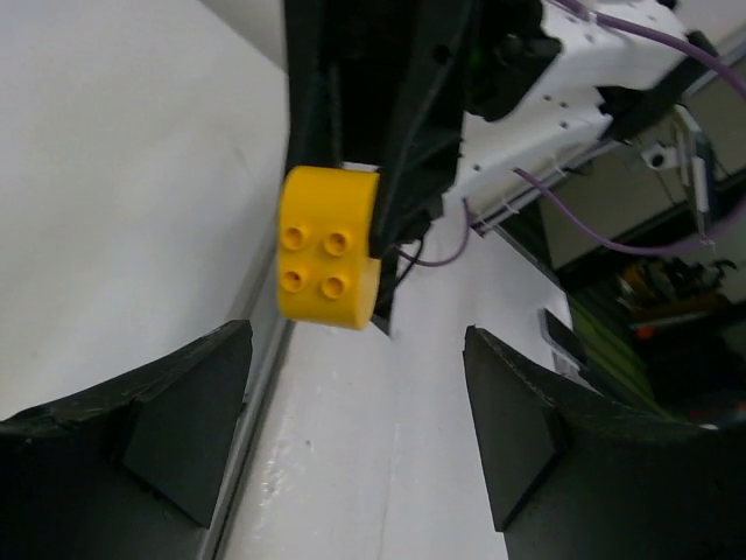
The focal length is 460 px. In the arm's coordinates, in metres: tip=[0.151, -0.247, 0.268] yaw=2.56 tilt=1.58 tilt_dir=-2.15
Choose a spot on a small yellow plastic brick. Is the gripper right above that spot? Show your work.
Small yellow plastic brick: at (328, 274)
Spot straight below the gripper: (120, 500)
Error right in the picture ≈ -0.008 m, after correcting for the viewing angle (in raw pixels, the point is right of the landing spot)
Error up in the picture ≈ 0.027 m
Picture right, in the arm's axes = (cos(yaw), sin(yaw)) = (cos(2.56), sin(2.56)) = (-0.836, 0.549)
Picture up, in the arm's axes = (-sin(yaw), cos(yaw)) = (-0.549, -0.836)
Move = error right × picture right + error up × picture up = -0.008 × (-0.836, 0.549) + 0.027 × (-0.549, -0.836) = (-0.008, -0.027) m
Goal = tip + move = (0.151, -0.247) + (-0.008, -0.027) = (0.143, -0.274) m
Length of the move = √((-0.008)² + (-0.027)²) = 0.028 m
Lined up (within 0.02 m)? 0.028 ≥ 0.02, so no
